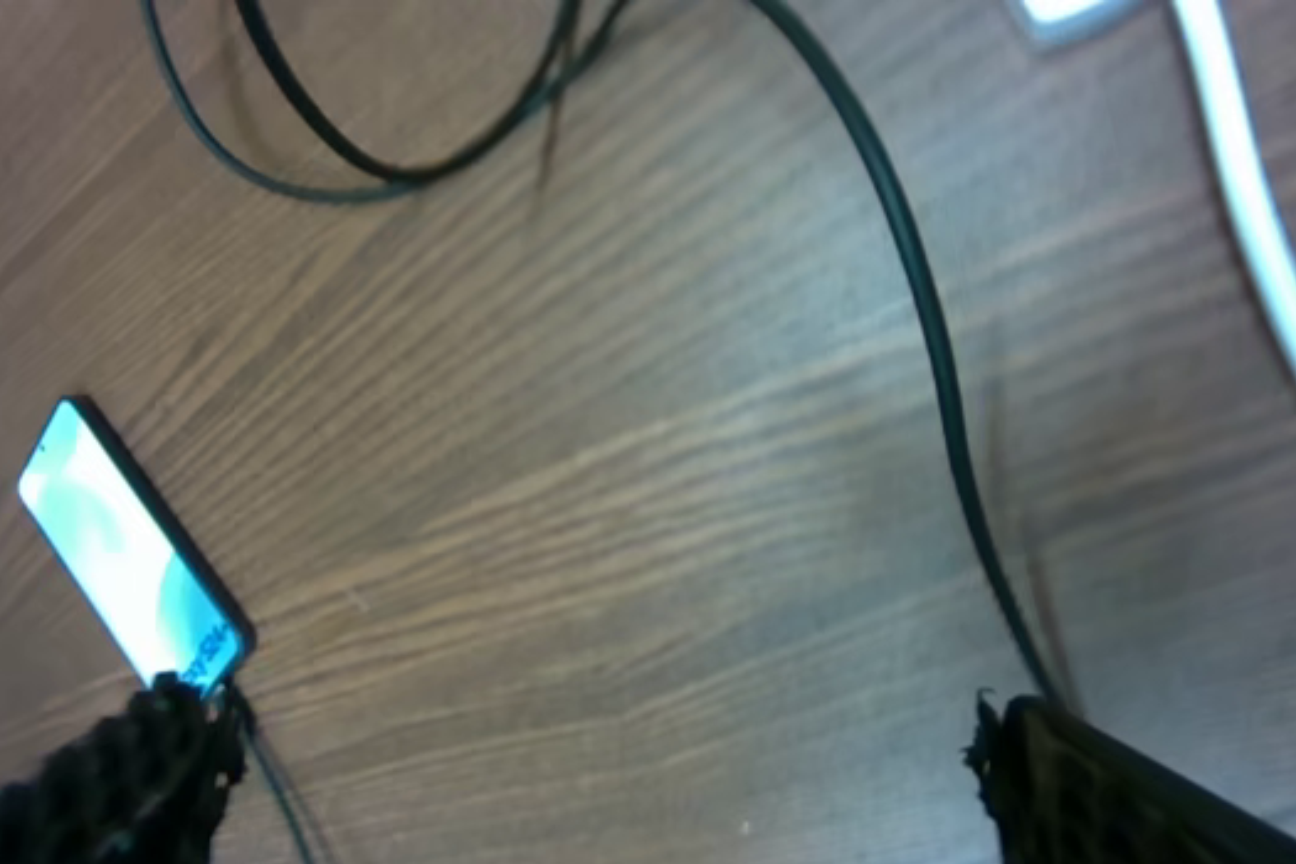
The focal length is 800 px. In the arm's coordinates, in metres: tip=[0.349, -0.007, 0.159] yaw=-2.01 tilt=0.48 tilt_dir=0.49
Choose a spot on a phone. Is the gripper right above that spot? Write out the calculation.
Phone: at (144, 576)
Where the gripper would land: (835, 483)
Offset right in the picture ≈ -0.316 m
Offset up in the picture ≈ -0.071 m
Picture right, in the arm's axes = (cos(yaw), sin(yaw)) = (cos(-2.01), sin(-2.01)) = (-0.425, -0.905)
Picture up, in the arm's axes = (-sin(yaw), cos(yaw)) = (0.905, -0.425)
Move = offset right × picture right + offset up × picture up = -0.316 × (-0.425, -0.905) + (-0.071) × (0.905, -0.425) = (0.070, 0.316) m
Target = tip + move = (0.349, -0.007) + (0.070, 0.316) = (0.419, 0.309) m
Length of the move = √(0.070² + 0.316²) = 0.324 m
Lined up (within 0.02 m)? 0.324 ≥ 0.02, so no
